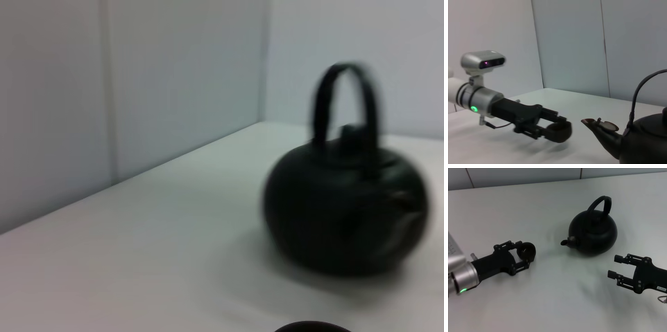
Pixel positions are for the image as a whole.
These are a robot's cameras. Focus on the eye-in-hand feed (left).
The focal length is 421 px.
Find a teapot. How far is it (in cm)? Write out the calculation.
Pixel: (343, 214)
Edges: (297, 148), (427, 218)
Size in the image = √((427 − 297)² + (218 − 148)²) = 148 px
True size ≈ 11.0 cm
Distance = focal length × true size ÷ size in the image = 421 × 11.0 ÷ 148 = 31.3 cm
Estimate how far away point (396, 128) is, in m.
0.74
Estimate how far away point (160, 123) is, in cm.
58.7
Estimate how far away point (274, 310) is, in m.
0.29
